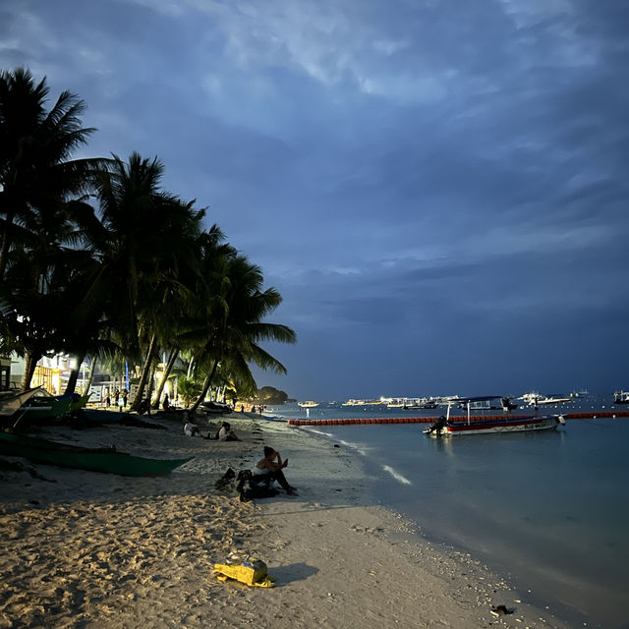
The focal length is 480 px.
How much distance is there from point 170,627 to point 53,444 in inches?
254

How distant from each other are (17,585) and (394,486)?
39.5 ft

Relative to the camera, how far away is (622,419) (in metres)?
65.4

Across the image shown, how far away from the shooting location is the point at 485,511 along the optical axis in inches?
487

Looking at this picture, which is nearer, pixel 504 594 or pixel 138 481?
pixel 504 594

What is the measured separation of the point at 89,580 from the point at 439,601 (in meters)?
4.01

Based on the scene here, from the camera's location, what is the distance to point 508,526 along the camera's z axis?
1095 centimetres

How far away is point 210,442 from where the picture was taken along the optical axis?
789 inches

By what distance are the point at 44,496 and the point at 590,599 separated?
27.8ft

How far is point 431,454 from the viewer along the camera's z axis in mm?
26734

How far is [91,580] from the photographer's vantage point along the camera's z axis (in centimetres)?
512

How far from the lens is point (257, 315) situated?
27219 millimetres

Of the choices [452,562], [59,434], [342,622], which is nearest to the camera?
[342,622]

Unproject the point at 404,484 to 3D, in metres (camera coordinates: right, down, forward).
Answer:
(2.98, 5.61, 16.02)

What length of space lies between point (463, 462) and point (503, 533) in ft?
44.3

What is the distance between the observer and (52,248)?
69.9 ft

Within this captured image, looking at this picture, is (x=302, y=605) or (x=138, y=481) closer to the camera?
(x=302, y=605)

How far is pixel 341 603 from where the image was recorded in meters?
5.27

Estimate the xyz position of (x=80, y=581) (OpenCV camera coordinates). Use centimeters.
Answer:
(-245, 279, 506)

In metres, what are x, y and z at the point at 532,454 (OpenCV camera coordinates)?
(12.32, 7.93, 27.38)

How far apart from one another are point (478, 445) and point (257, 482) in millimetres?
24755

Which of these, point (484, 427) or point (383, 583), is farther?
point (484, 427)

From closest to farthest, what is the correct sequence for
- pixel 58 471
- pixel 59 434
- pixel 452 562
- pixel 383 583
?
pixel 383 583 < pixel 452 562 < pixel 58 471 < pixel 59 434
